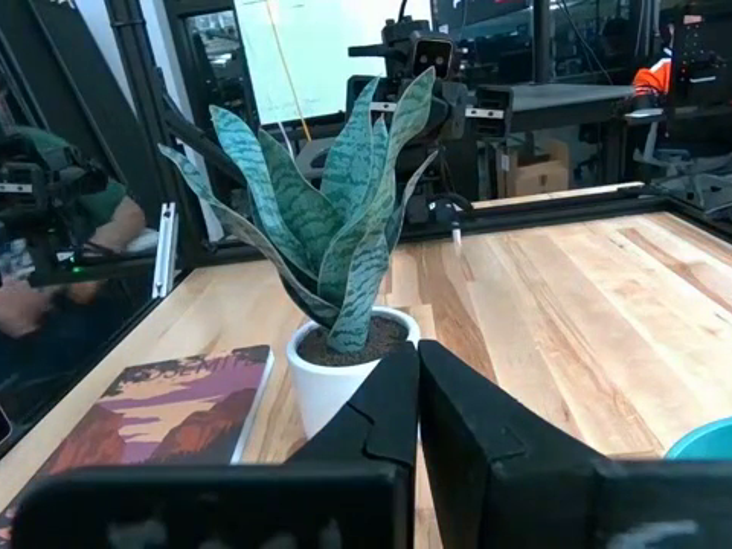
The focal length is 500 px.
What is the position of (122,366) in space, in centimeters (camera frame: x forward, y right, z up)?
(51.0, -24.9, -9.5)

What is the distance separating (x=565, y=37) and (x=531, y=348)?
3586 millimetres

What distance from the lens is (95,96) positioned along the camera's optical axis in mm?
2676

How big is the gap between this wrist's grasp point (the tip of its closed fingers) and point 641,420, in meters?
0.294

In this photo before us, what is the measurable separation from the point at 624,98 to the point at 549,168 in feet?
7.216

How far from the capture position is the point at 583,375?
38.7 cm

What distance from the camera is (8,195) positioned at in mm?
666

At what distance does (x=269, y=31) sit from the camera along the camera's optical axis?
9.221ft

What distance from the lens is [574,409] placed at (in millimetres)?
351

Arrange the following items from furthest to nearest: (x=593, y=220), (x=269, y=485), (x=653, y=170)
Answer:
1. (x=653, y=170)
2. (x=593, y=220)
3. (x=269, y=485)

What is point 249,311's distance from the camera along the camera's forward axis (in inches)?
23.27

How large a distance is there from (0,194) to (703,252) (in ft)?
2.891

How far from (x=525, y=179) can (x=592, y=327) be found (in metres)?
2.879

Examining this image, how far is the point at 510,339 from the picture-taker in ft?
1.485

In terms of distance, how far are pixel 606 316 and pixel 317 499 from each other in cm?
48.5

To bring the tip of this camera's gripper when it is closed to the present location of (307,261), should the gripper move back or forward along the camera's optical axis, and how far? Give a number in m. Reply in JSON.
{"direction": "forward", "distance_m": 0.209}

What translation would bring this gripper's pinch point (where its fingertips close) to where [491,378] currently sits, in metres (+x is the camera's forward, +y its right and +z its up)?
(0.291, 0.090, -0.066)

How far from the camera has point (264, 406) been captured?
1.341 feet

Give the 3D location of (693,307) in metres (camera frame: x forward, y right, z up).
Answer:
(0.455, 0.307, -0.031)

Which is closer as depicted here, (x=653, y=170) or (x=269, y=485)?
(x=269, y=485)

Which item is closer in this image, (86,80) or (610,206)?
(610,206)

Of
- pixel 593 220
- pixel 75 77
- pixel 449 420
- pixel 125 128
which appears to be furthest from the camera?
pixel 125 128

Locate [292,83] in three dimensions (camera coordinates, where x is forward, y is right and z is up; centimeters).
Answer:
(291.6, -43.4, 112.6)

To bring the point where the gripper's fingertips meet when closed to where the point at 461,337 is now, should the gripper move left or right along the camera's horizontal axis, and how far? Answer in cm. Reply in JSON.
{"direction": "right", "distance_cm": 7.7}

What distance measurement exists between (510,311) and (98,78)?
2971 millimetres

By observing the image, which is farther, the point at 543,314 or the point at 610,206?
the point at 610,206

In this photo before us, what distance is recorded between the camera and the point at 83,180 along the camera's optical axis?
0.772 m
